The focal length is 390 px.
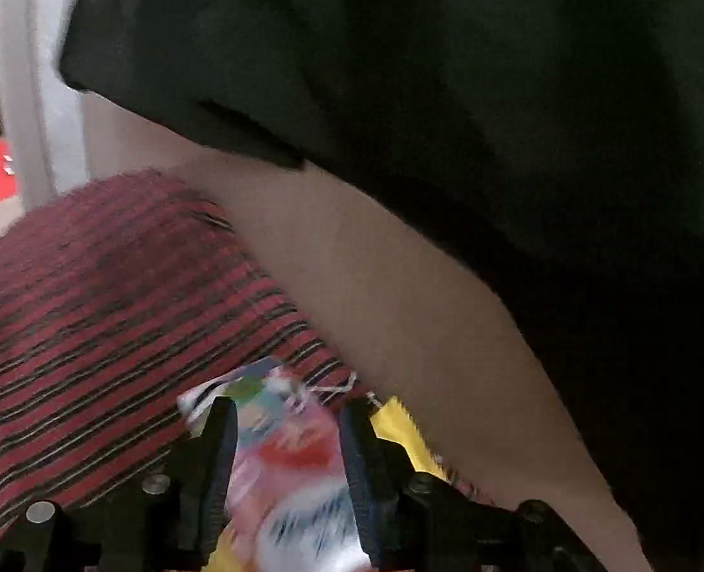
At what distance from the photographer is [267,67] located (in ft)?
0.529

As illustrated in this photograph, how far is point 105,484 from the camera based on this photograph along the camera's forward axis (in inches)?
5.37

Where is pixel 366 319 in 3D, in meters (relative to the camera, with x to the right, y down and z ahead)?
(0.008, 0.018, 0.211)

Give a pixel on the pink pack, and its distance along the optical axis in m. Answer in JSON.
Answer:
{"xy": [290, 489], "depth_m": 0.116}

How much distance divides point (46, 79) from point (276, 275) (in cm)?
50.0

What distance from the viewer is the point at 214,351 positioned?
0.683 ft

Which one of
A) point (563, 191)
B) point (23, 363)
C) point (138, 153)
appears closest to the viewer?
point (563, 191)

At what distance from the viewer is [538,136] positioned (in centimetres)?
8.4

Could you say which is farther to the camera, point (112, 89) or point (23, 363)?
point (112, 89)

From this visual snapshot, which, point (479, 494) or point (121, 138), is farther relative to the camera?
point (121, 138)

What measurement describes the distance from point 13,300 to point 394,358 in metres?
0.240

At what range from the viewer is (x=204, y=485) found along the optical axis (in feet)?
0.232

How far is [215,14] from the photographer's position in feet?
0.523

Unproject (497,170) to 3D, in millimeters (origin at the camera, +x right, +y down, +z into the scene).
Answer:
(40, -31, 97)

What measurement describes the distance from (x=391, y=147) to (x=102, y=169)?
0.493 metres

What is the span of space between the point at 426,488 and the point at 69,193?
317 millimetres

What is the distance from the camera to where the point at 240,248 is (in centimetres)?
26.3

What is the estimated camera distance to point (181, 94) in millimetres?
195
